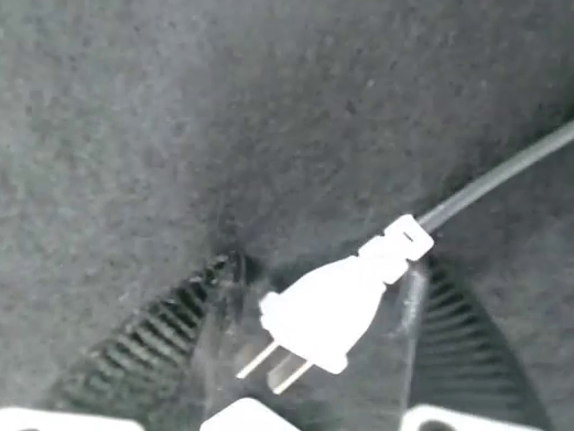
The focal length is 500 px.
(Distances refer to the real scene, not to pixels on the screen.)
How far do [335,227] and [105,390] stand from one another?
6.2 centimetres

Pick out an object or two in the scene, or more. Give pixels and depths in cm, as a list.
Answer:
- two-prong plug (324, 310): 12.6 cm

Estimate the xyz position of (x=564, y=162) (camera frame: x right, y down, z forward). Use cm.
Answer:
(6.2, -1.2, 11.2)

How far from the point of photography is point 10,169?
0.369 feet

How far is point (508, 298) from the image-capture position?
0.431 ft

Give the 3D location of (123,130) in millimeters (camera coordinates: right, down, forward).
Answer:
(-36, -19, 109)

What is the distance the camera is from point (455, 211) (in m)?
0.116

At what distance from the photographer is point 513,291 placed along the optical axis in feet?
0.427

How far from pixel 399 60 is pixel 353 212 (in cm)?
3.7

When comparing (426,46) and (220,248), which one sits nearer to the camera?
(426,46)

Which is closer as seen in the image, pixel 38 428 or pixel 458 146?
pixel 38 428

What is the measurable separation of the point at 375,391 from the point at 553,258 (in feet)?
0.201

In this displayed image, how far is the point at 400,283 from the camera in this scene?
0.125 metres

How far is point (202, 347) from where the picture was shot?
4.04 inches

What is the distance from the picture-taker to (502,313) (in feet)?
0.439

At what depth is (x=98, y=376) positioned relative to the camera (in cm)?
8.9

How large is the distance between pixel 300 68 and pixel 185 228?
0.155 feet

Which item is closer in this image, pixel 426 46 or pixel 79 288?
pixel 426 46
